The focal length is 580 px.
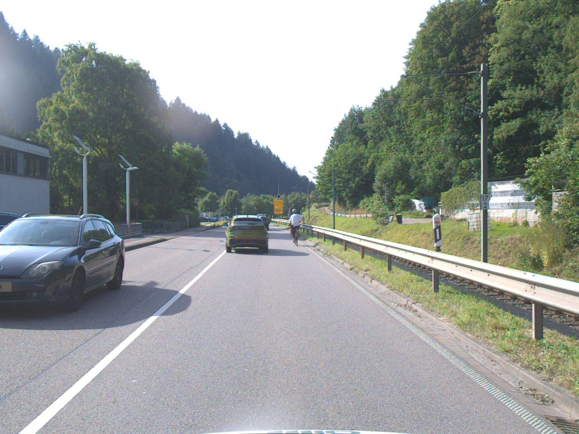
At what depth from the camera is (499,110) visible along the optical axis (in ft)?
237

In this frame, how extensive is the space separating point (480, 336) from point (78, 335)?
5042 millimetres

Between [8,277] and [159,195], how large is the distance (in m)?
41.0

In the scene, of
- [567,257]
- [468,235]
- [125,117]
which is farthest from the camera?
[125,117]

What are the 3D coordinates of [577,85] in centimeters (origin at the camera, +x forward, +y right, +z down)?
(5658, 2769, -1206)

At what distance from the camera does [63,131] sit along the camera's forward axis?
48.9 meters

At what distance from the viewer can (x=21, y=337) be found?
7.09 metres

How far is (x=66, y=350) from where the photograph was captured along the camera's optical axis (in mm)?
6475

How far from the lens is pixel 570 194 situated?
22.5 metres

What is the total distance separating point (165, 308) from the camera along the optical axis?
9593 mm

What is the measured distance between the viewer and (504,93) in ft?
219

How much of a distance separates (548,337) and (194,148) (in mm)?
67703

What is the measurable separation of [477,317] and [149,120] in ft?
151

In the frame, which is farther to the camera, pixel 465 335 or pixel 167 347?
pixel 465 335

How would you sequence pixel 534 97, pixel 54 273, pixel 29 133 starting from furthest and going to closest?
pixel 534 97 → pixel 29 133 → pixel 54 273

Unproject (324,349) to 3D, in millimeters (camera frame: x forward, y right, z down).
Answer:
(6688, 403, 1444)

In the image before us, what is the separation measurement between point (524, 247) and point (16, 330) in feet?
67.0

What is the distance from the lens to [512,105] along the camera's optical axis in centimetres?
7190

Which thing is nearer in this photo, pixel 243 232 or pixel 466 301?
pixel 466 301

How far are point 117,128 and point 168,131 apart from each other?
6.43 m

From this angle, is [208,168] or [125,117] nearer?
[125,117]

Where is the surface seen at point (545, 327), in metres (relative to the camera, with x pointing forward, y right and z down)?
(7.57, 3.30, 1.36)

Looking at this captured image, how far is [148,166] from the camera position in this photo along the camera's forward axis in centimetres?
5014
